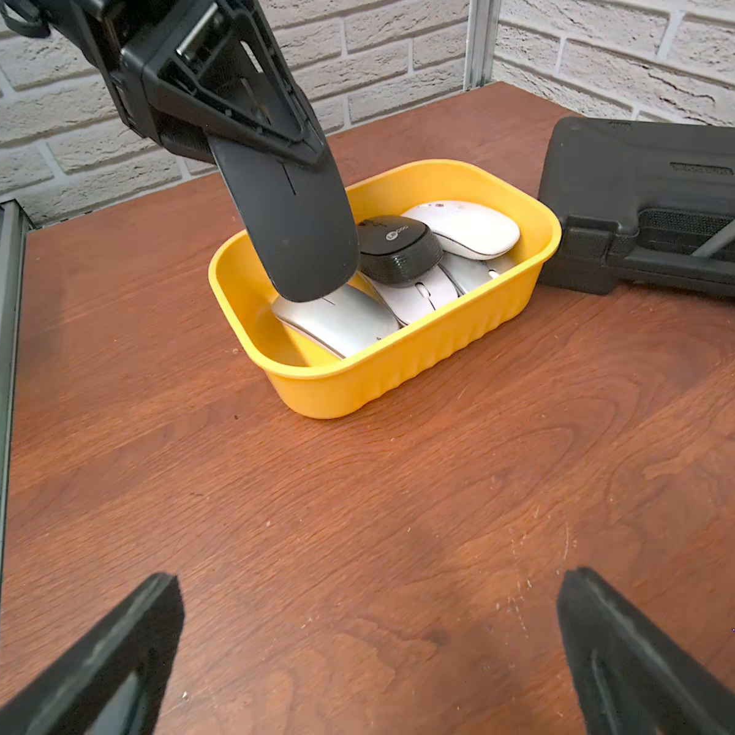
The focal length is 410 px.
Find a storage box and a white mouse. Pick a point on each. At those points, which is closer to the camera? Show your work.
Storage box: at (325, 386), depth ≈ 25.2 cm
White mouse: at (476, 233), depth ≈ 32.8 cm
Comparison: 25.2 < 32.8
Answer: storage box
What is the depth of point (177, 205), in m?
0.47
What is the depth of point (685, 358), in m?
0.30
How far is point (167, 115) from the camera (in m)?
0.20
